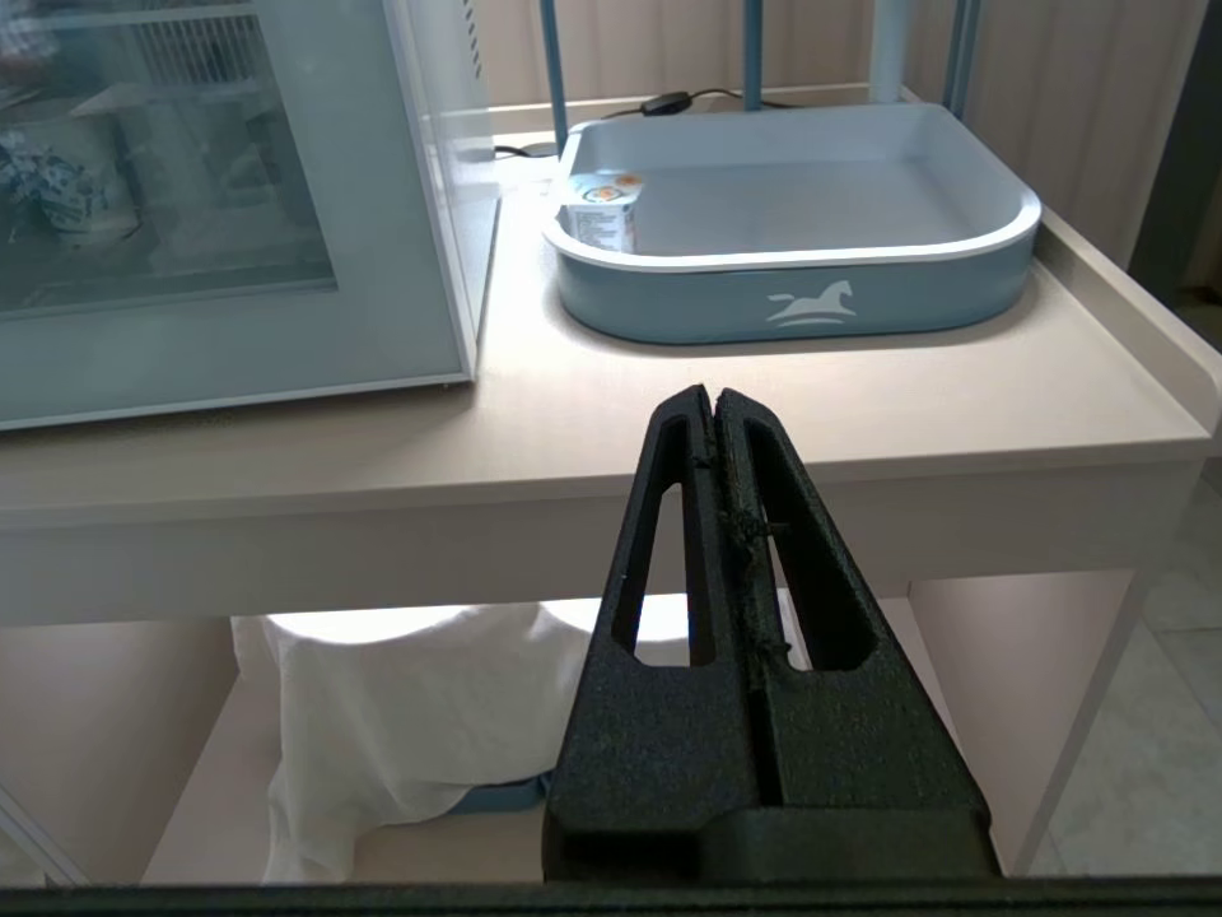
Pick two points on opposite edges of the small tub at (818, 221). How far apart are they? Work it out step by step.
Physical span ~ 32.4 cm
Edges: (546, 236), (1040, 210)
Span in pixels = sqrt((1040 - 546)**2 + (236 - 210)**2) = 495 px
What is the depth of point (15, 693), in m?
0.646
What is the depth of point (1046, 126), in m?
0.999
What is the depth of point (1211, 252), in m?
2.216
